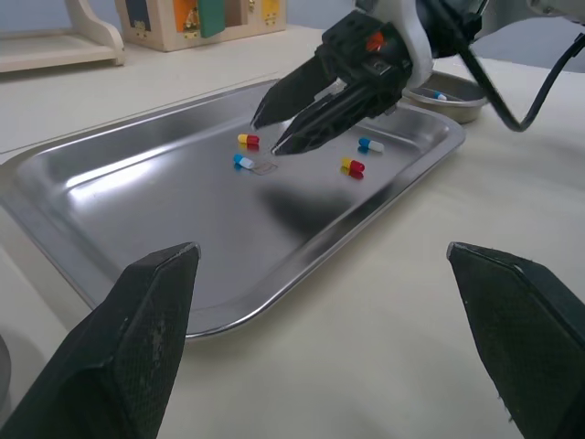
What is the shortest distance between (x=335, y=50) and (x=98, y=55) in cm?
40.5

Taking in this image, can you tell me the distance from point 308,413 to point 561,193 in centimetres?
25.3

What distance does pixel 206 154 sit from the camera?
0.291 metres

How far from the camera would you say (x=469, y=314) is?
9.2 cm

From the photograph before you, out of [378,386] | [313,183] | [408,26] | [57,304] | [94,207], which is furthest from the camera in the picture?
[313,183]

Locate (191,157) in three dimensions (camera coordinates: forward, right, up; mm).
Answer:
(285, -82, 50)

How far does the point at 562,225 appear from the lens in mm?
231

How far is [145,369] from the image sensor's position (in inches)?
2.54

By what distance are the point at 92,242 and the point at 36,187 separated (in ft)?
0.225

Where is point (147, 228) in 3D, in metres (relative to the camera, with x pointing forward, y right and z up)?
(0.211, -0.087, -0.004)

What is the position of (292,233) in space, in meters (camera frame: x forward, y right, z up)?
(0.211, -0.001, -0.007)

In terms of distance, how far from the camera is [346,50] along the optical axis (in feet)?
0.669

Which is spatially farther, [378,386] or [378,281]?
[378,281]

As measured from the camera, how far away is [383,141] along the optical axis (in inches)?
12.68

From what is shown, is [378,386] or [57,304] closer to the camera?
[378,386]

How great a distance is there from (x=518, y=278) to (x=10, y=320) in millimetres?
192

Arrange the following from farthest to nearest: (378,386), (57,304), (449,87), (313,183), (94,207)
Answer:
(449,87) → (313,183) → (94,207) → (57,304) → (378,386)

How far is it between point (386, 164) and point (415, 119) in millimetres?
67

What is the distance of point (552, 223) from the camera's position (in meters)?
0.233

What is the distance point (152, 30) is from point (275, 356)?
1.907 feet

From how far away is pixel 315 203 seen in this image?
239 mm

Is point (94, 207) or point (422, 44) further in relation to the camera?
point (94, 207)

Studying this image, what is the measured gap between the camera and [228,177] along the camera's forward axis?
0.262 metres
